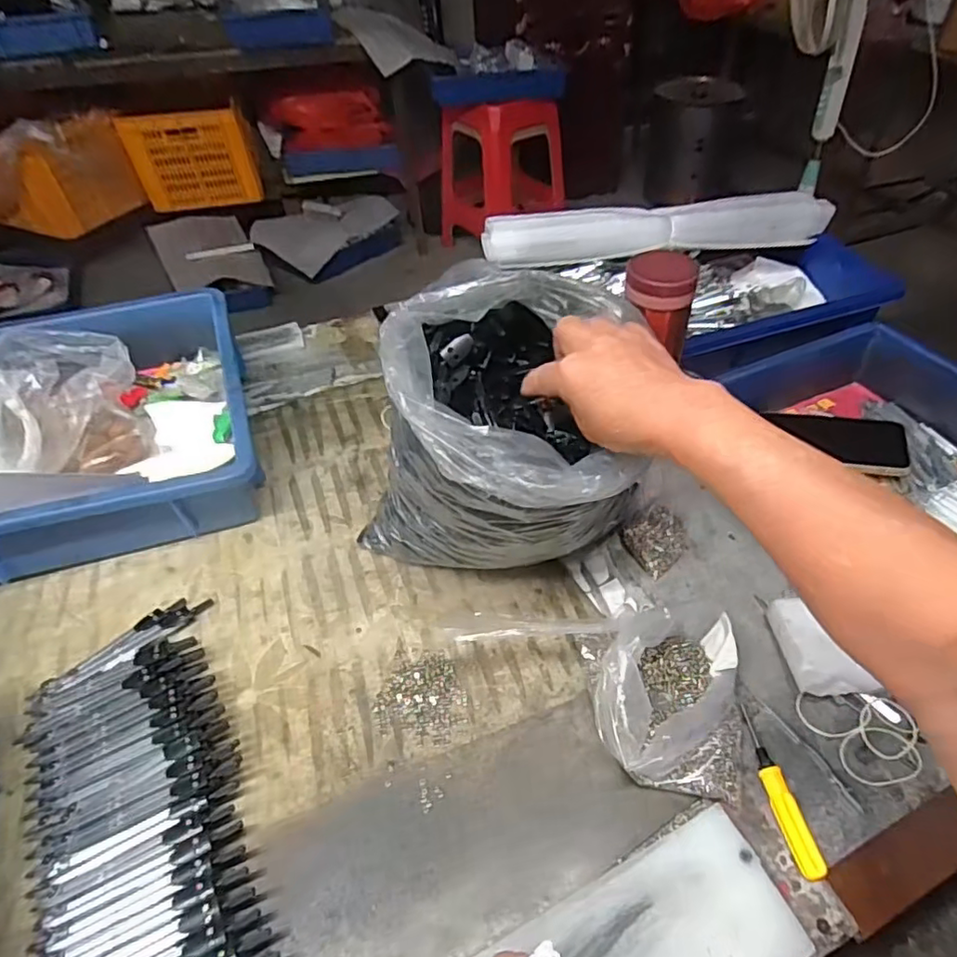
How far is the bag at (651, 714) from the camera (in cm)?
42.7
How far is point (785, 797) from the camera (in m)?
0.399
